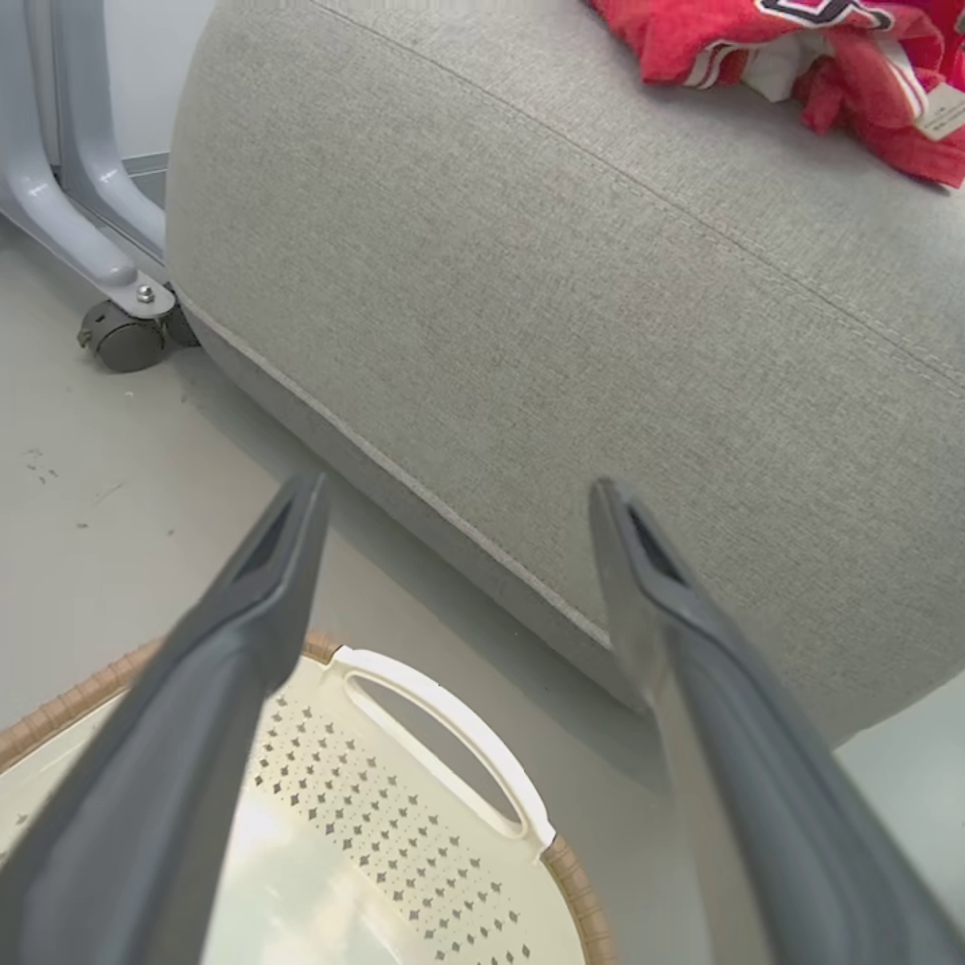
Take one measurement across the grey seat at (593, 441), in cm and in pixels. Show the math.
Actual span ≈ 31.6 cm
Opposite edges: (532, 629), (708, 93)
Span in pixels = √((708 − 532)² + (629 − 93)²) = 564 px
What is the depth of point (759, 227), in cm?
28.2
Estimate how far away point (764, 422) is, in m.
0.281
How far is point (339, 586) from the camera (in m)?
0.483
